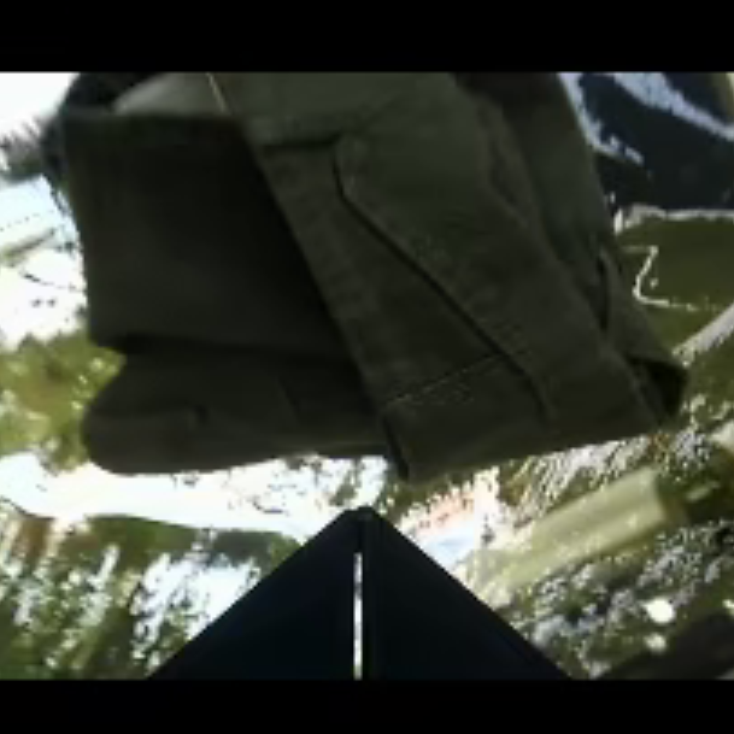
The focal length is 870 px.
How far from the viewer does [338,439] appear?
1.170 feet

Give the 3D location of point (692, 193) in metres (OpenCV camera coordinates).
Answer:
(0.183, -0.098, 0.499)

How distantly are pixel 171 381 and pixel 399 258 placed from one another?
0.117m

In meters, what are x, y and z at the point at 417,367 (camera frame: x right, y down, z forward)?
(0.017, 0.000, 0.294)

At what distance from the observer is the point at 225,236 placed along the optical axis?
13.12 inches

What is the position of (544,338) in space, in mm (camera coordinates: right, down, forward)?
(62, -10, 307)

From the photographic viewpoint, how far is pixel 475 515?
0.462 m

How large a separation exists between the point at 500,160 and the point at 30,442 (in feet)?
0.840

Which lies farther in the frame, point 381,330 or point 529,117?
point 529,117

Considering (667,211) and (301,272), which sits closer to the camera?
(301,272)

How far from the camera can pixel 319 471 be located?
0.442m

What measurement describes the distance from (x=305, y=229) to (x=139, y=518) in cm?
19.6

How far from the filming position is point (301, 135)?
30.7 cm

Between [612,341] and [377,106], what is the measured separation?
161mm

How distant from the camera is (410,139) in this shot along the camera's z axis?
0.316m

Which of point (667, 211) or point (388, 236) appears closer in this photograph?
point (388, 236)

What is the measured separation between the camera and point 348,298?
29.7 centimetres

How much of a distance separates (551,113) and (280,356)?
0.205 meters

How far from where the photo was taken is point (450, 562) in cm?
46.1

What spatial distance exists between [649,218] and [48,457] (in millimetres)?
344

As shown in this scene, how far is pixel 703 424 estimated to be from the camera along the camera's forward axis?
0.494 m
